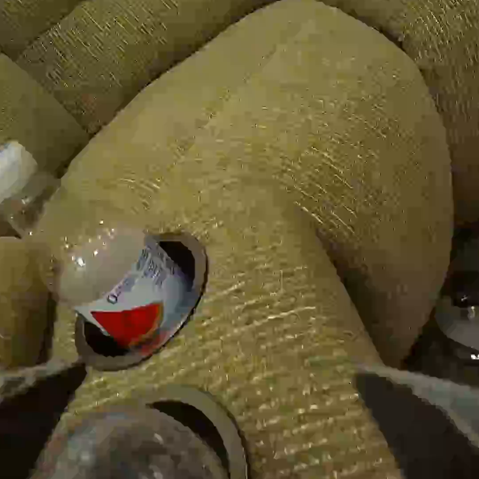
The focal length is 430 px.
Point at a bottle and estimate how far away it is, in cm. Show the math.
Position in the image: (103, 267)
Opposite edges: (47, 287), (105, 209)
Size in the image = sqrt((105 - 47)^2 + (287 - 209)^2) = 97 px
Physical size: about 5.7 cm
Distance = focal length * physical size / size in the image = 430 * 5.7 / 97 = 25.3 cm
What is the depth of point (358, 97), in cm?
48.0
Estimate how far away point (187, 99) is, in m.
0.623
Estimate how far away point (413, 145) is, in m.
0.487
